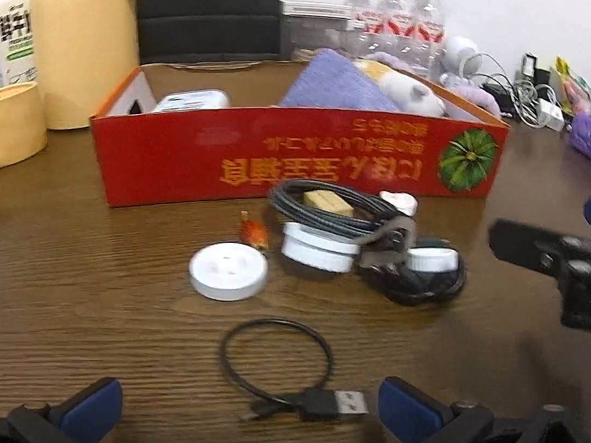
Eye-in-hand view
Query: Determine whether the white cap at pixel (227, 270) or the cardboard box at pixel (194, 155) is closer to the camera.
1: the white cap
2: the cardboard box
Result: 1: the white cap
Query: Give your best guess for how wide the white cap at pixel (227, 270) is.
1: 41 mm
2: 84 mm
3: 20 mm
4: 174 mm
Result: 1: 41 mm
